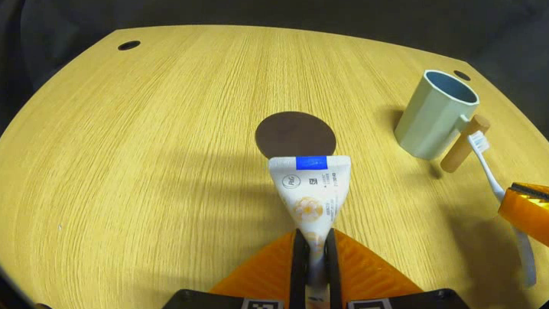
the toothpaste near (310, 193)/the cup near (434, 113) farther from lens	The cup.
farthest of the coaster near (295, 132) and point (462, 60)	Point (462, 60).
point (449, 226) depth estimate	195 mm.
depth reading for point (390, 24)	474 mm.
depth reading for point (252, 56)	395 mm.
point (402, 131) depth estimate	265 mm.
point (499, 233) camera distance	180 mm.
